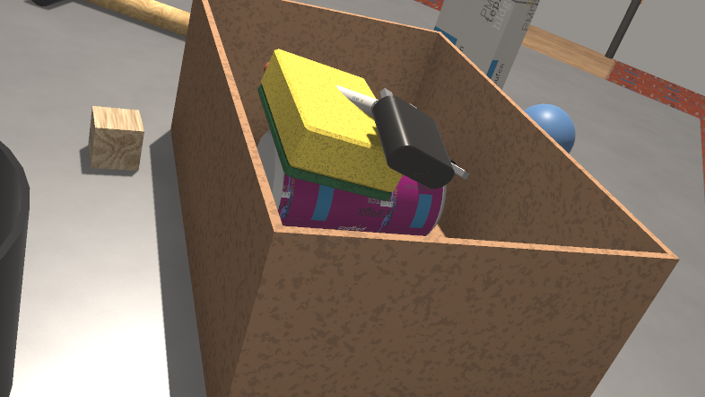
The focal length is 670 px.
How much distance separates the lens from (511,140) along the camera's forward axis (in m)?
0.444

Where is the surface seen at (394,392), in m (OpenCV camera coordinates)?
(0.019, 0.090, 0.314)

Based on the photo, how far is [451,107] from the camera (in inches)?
20.47

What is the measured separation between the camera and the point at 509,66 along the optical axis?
2.241 feet

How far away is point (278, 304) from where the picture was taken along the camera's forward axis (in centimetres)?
26.3

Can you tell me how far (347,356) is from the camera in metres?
0.291

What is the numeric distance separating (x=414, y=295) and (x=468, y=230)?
0.690 feet

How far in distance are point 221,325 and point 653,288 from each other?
20.8 centimetres

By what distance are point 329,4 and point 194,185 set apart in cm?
64.8

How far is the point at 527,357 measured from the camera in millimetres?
329

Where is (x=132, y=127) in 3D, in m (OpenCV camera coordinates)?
(-0.149, -0.048, 0.457)

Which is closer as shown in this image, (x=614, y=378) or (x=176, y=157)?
(x=614, y=378)

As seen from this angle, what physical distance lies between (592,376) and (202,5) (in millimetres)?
326

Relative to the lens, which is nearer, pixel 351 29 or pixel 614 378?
pixel 614 378

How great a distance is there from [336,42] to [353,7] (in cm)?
51.7

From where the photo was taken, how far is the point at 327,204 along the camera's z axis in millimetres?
427

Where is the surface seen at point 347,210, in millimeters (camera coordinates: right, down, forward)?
(-3, 8, 434)

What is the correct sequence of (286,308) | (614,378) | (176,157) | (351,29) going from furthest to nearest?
(351,29)
(176,157)
(614,378)
(286,308)

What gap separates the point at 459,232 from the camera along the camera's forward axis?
0.494 m

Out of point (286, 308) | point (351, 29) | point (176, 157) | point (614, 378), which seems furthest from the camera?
point (351, 29)

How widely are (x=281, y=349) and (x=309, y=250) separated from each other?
0.052m

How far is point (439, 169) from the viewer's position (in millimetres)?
379

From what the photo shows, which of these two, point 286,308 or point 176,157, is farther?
point 176,157
